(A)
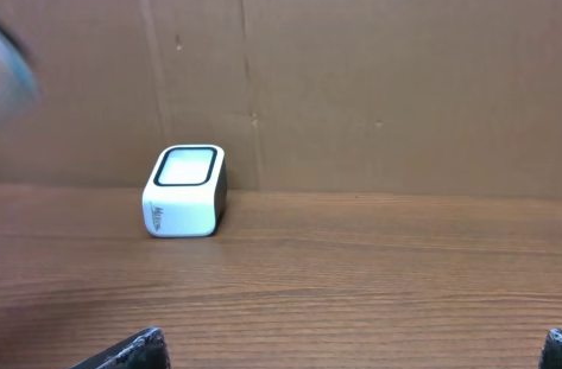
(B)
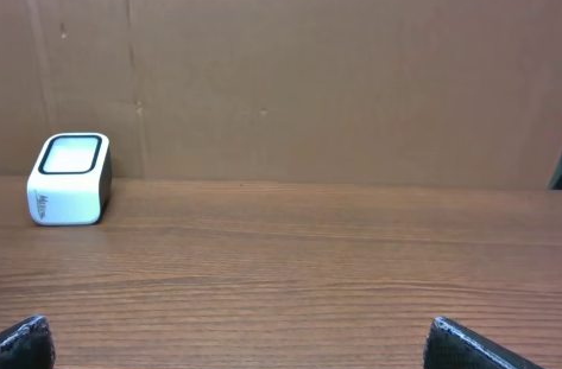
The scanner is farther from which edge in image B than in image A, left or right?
right
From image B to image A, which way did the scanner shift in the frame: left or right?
right
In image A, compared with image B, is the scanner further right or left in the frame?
right
